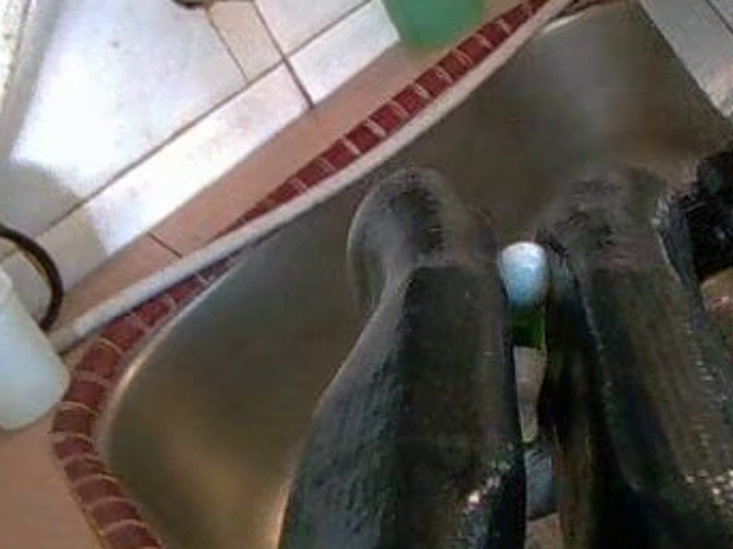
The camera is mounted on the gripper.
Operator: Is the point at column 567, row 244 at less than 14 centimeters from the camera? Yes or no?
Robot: yes
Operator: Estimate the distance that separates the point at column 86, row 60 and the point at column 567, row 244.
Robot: About 45 centimeters apart.
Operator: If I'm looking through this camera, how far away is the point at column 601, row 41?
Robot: Roughly 53 centimeters.
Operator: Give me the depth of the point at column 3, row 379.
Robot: Depth: 40 centimeters.
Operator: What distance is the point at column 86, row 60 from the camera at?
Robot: Estimated at 49 centimeters.
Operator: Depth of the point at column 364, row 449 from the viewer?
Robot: About 6 centimeters from the camera.
